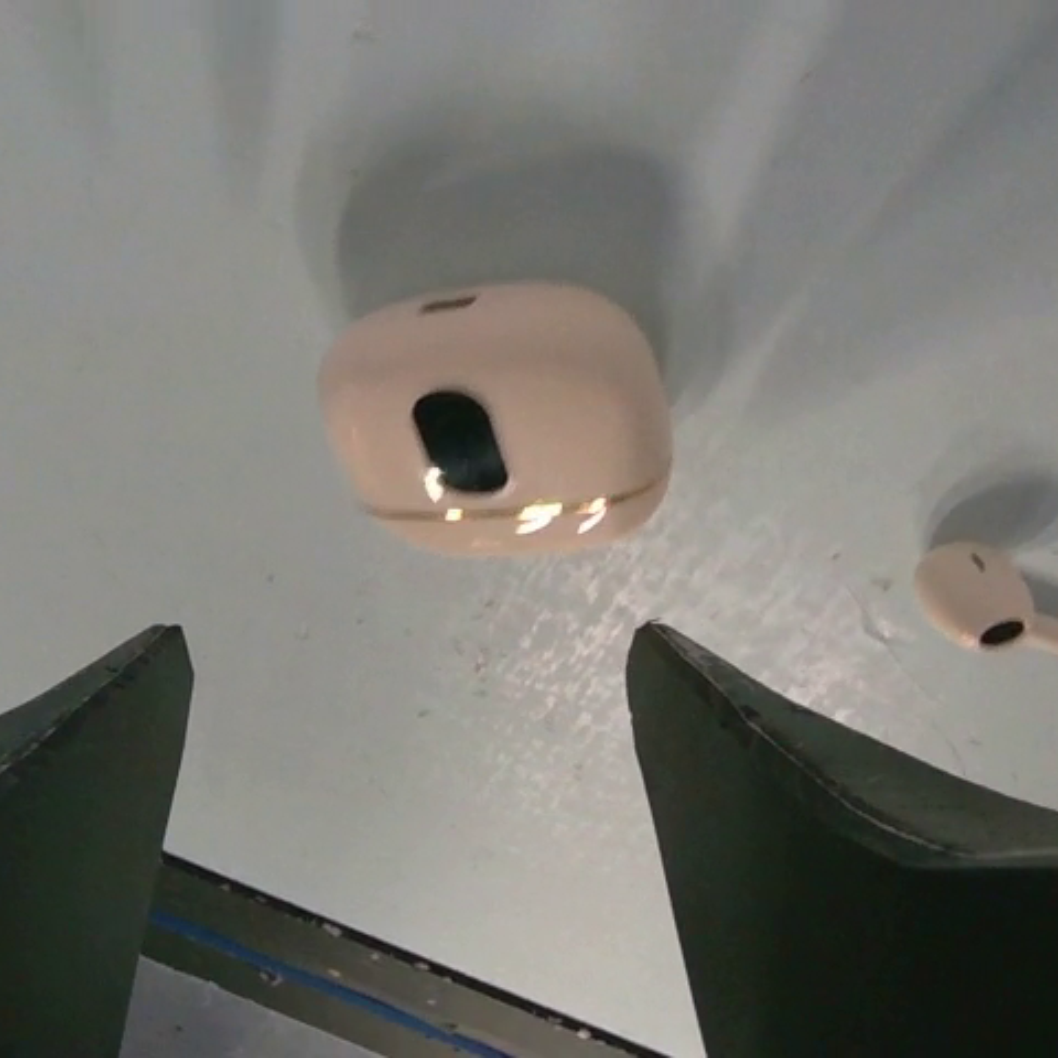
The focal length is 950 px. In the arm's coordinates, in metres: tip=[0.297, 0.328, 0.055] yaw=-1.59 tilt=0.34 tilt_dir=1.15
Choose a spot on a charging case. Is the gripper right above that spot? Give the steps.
Charging case: pixel (490, 384)
Going straight down, the gripper lands at: (474, 488)
Error right in the picture ≈ 0.007 m
Error up in the picture ≈ 0.040 m
Picture right, in the arm's axes = (cos(yaw), sin(yaw)) = (cos(-1.59), sin(-1.59)) = (-0.019, -1.000)
Picture up, in the arm's axes = (-sin(yaw), cos(yaw)) = (1.000, -0.019)
Move = error right * picture right + error up * picture up = 0.007 * (-0.019, -1.000) + 0.040 * (1.000, -0.019) = (0.040, -0.008) m
New position = tip + move = (0.297, 0.328) + (0.040, -0.008) = (0.337, 0.320) m
Distance to move = sqrt(0.040^2 + (-0.008)^2) = 0.041 m
Lined up (within 0.02 m)? 0.041 >= 0.02, so no
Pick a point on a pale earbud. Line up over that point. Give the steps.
Pale earbud: pixel (970, 585)
Going straight down, the gripper lands at: (474, 488)
Error right in the picture ≈ 0.082 m
Error up in the picture ≈ 0.010 m, ignoring height (the point only appears below the landing spot because of the viewpoint)
Picture right, in the arm's axes = (cos(yaw), sin(yaw)) = (cos(-1.59), sin(-1.59)) = (-0.019, -1.000)
Picture up, in the arm's axes = (-sin(yaw), cos(yaw)) = (1.000, -0.019)
Move = error right * picture right + error up * picture up = 0.082 * (-0.019, -1.000) + 0.010 * (1.000, -0.019) = (0.008, -0.082) m
New position = tip + move = (0.297, 0.328) + (0.008, -0.082) = (0.305, 0.246) m
Distance to move = sqrt(0.008^2 + (-0.082)^2) = 0.082 m
Lined up to begin with (within 0.02 m)? 0.082 >= 0.02, so no
